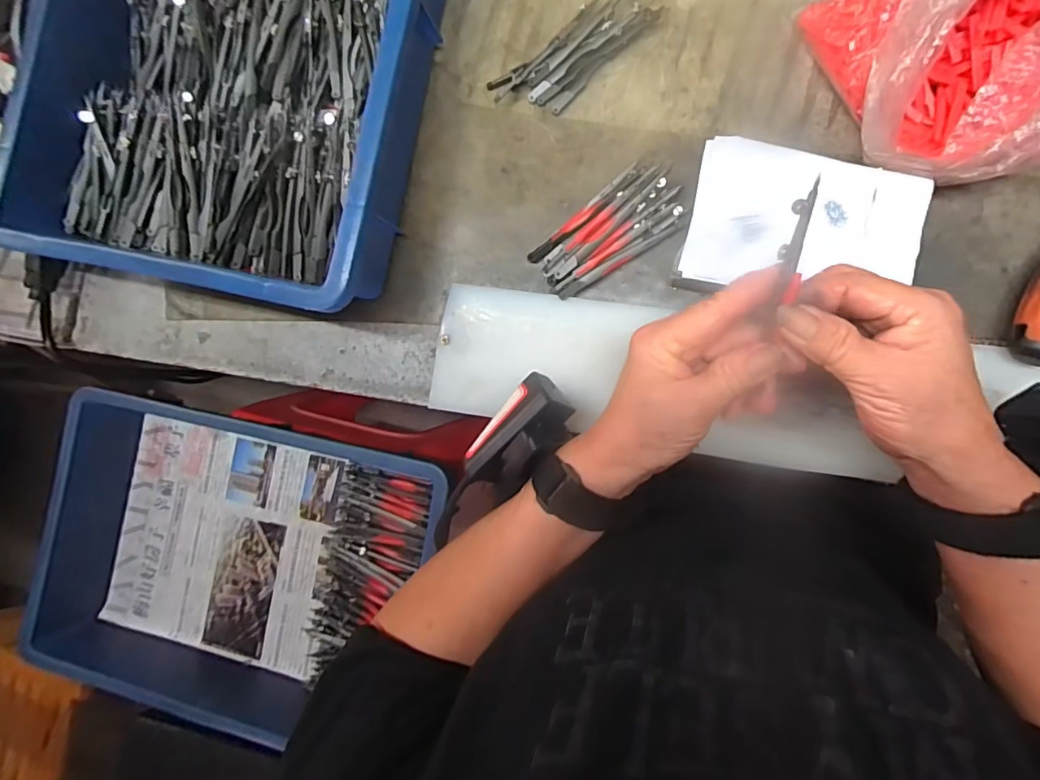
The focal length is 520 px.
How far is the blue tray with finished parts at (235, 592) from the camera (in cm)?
54.4
